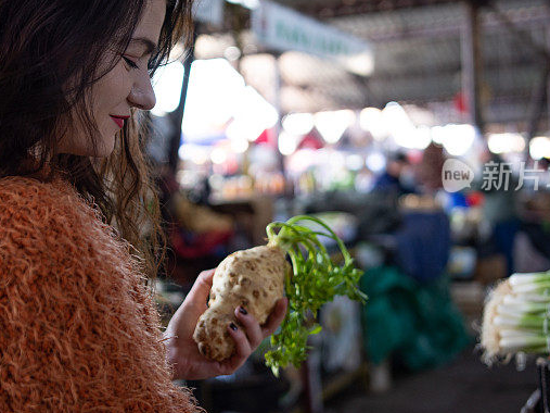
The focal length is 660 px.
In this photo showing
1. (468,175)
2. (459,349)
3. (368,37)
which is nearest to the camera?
(468,175)

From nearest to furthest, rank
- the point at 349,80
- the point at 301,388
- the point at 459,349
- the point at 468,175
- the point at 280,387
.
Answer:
the point at 468,175
the point at 280,387
the point at 301,388
the point at 459,349
the point at 349,80

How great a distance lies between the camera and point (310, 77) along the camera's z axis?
21.5 meters

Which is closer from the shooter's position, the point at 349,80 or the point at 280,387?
the point at 280,387

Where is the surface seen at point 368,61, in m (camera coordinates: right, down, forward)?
(1.10, -1.71, 7.71)

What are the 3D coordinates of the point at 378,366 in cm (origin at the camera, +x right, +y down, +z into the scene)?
(90, 140, 587)

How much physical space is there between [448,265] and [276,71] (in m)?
3.76

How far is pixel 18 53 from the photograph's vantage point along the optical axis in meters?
1.02

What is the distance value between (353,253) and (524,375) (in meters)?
1.98

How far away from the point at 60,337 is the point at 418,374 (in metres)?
5.77

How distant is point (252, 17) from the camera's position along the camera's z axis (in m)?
5.37

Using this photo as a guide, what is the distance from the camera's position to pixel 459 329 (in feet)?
21.9

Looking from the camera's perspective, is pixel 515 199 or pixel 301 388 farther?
pixel 515 199

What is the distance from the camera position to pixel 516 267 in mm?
9041

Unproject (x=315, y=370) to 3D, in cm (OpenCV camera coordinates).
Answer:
(27, 112, 458)

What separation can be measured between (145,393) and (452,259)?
7.63 meters

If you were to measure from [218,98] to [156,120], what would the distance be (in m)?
9.04

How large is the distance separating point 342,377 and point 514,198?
4329 mm

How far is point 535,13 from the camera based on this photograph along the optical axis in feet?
44.8

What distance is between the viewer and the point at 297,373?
4486 mm

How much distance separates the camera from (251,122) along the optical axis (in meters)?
15.1

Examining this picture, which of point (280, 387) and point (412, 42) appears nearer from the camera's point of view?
point (280, 387)

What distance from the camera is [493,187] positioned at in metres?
1.88
